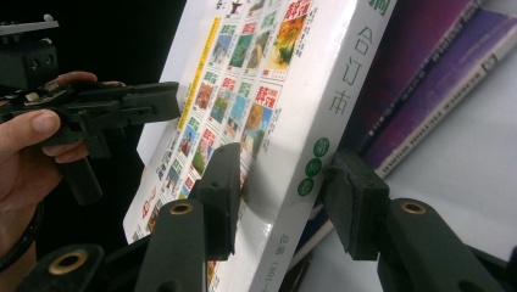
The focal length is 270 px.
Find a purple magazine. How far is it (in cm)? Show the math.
Pixel: (485, 40)
Endpoints: (427, 76), (456, 104)
Span in pixels = √((456 - 427)² + (104 - 76)²) = 40 px
Actual span ≈ 1.4 cm
Depth = focal length × actual span / span in pixels = 270 × 1.4 / 40 = 9.4 cm
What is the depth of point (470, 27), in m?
0.093
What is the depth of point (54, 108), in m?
0.198
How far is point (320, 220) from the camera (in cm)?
12.5
